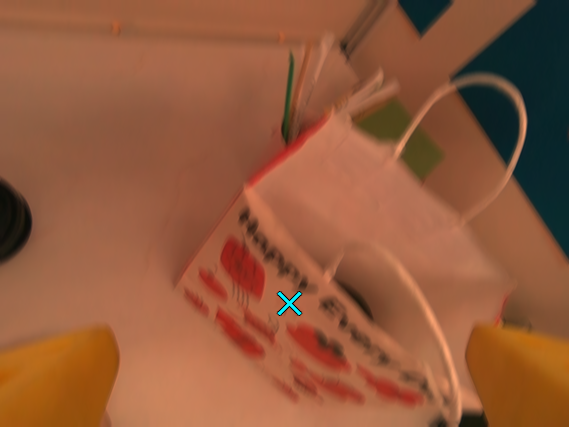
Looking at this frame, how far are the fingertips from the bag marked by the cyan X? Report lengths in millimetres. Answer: The gap from the gripper tips to the bag marked by the cyan X is around 155 millimeters.
